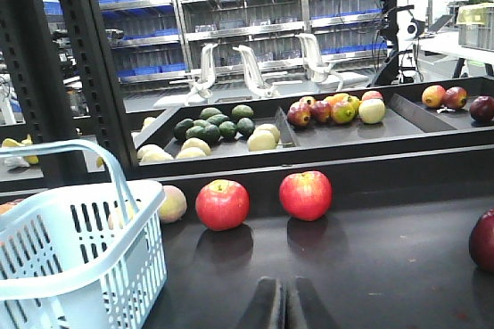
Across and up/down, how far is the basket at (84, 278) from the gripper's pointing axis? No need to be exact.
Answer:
left 18 centimetres, then down 14 centimetres
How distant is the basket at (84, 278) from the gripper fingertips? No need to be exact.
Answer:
35 centimetres
